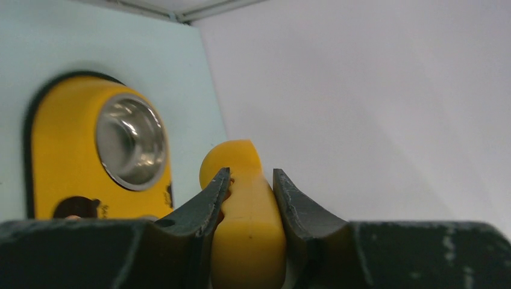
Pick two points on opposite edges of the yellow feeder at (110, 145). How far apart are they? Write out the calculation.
Physical size ≈ 17.9 cm
Edges: (26, 145), (167, 145)
Size in pixels = 167 - 26 = 141 px
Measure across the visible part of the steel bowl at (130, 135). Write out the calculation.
Physical size ≈ 13.3 cm
Edges: (131, 94), (131, 189)
Size in pixels = 189 - 94 = 95 px
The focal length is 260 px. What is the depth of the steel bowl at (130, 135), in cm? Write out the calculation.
Depth = focal length · physical size / size in pixels = 260 · 13.3 / 95 = 36.4 cm
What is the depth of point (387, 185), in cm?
76.3
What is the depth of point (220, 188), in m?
0.110
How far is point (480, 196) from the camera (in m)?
0.722
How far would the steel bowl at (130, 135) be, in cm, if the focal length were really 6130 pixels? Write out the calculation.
Depth = focal length · physical size / size in pixels = 6130 · 13.3 / 95 = 858.2 cm
